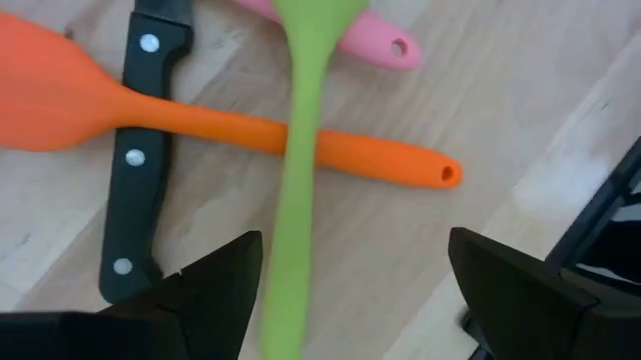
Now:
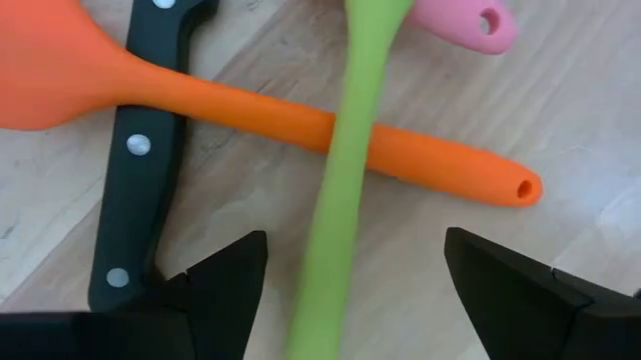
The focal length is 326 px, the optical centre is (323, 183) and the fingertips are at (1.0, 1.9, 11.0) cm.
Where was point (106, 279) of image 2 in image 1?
[113, 268]
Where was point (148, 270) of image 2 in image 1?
[147, 260]
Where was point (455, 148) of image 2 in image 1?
[390, 145]
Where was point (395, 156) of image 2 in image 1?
[339, 154]
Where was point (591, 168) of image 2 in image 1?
[499, 154]
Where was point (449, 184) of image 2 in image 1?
[388, 174]
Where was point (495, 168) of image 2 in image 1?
[423, 159]
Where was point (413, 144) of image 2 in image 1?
[355, 144]
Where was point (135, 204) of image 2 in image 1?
[135, 206]
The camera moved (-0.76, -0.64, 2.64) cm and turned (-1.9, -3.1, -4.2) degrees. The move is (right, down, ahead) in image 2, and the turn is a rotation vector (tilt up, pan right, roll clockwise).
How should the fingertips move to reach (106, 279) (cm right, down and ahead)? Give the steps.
Match in image 1: (113, 268)
Lens distortion: small
Without the rotation = (113, 268) rotated by (1.9, 3.1, 4.2) degrees = (134, 240)
Disparity in y = 240 − 279 = -39 px
Pixels from centre = 240 − 183 = 57 px
Depth = (focal length × move down − pixels from centre × move ahead) / disparity = (326 × (-0.64) − 57 × 2.64) / (-39) = (-208.64 − 150.48) / (-39) = -359.12 / (-39) = 9.2 cm
Right of the camera = (x − centre x) × depth / focal length = (106 − 323) × 9.2 / 326 = -6.1 cm
Down from the camera = (y − centre y) × depth / focal length = (279 − 183) × 9.2 / 326 = 2.7 cm
From the fingertips = (right, down, depth) − fingertips = (-6.1, 2.7, 9.2) − (1.0, 1.9, 11.0) = (-7.1, 0.8, -1.8) cm
Between the fingers? no
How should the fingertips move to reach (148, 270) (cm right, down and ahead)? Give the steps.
Match in image 1: (147, 260)
Lens distortion: small
Without the rotation = (147, 260) rotated by (1.9, 3.1, 4.2) degrees = (166, 235)
Disparity in y = 235 − 270 = -35 px
Pixels from centre = 235 − 183 = 52 px
Depth = (focal length × move down − pixels from centre × move ahead) / disparity = (326 × (-0.64) − 52 × 2.64) / (-35) = (-208.64 − 137.28) / (-35) = -345.92 / (-35) = 9.9 cm
Right of the camera = (x − centre x) × depth / focal length = (148 − 323) × 9.9 / 326 = -5.3 cm
Down from the camera = (y − centre y) × depth / focal length = (270 − 183) × 9.9 / 326 = 2.6 cm
From the fingertips = (right, down, depth) − fingertips = (-5.3, 2.6, 9.9) − (1.0, 1.9, 11.0) = (-6.3, 0.7, -1.1) cm
Between the fingers? no
